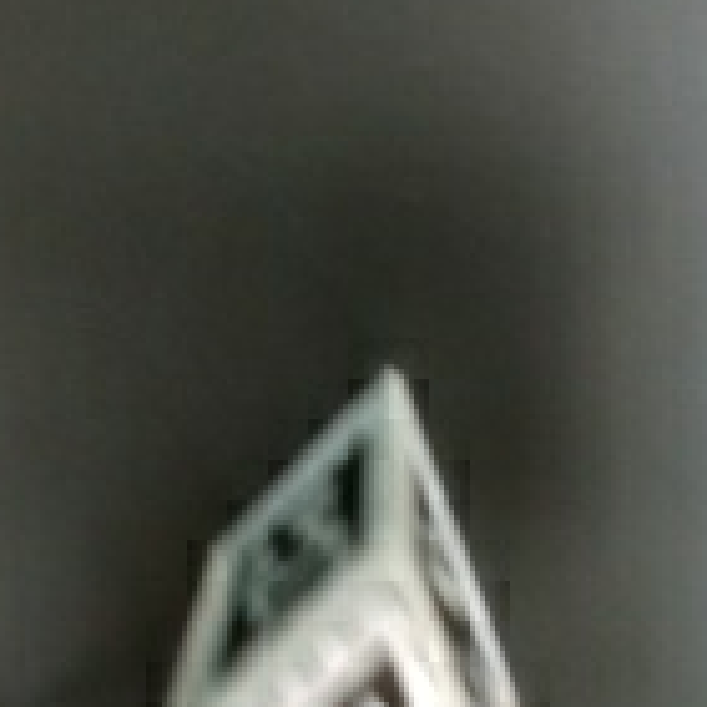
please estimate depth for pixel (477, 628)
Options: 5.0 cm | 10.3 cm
10.3 cm
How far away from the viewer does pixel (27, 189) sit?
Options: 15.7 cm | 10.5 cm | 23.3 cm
10.5 cm
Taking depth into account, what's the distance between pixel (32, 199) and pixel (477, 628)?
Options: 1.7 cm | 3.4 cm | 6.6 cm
6.6 cm
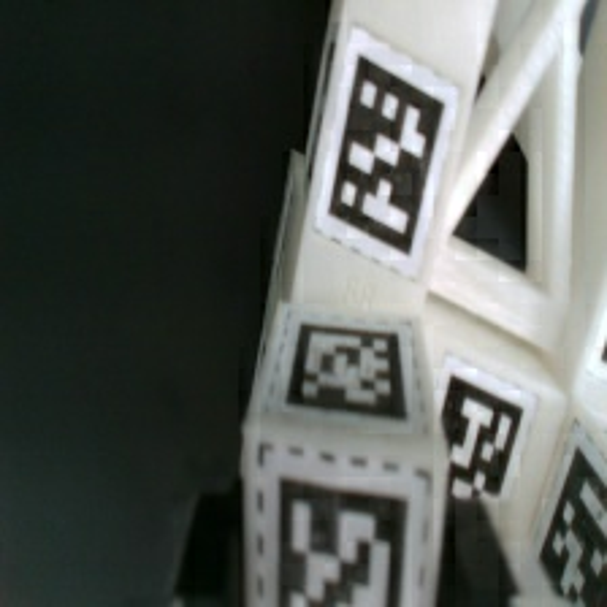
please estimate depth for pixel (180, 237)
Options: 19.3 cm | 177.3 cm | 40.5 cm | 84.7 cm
19.3 cm
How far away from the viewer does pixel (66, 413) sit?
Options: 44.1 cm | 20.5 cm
20.5 cm
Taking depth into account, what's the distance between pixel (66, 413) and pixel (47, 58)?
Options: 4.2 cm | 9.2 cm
9.2 cm
